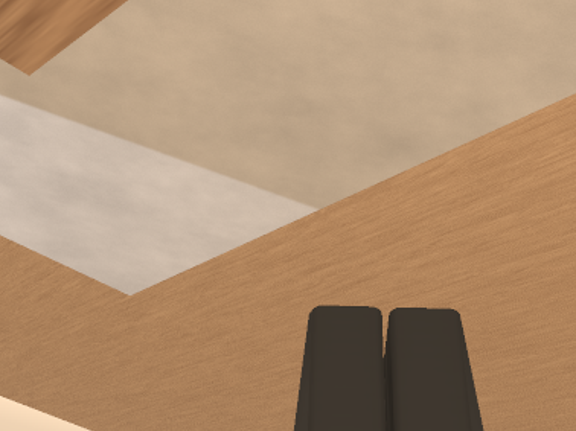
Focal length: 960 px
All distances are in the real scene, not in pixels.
Going straight from the spot at (x=31, y=118) to the spot at (x=191, y=83) covers 0.120 metres.
Depth-wise, of the spot at (x=31, y=118) and the spot at (x=183, y=23), the nearer is the spot at (x=183, y=23).
The estimated depth of the spot at (x=191, y=83) from the camera is 0.507 metres.
Measured in 3D, the distance from the spot at (x=400, y=72) to the spot at (x=390, y=118) is 0.039 metres.
Relative to the camera, the spot at (x=400, y=72) sits at a depth of 0.464 metres.
The spot at (x=302, y=73) has a depth from the camera of 0.481 metres.
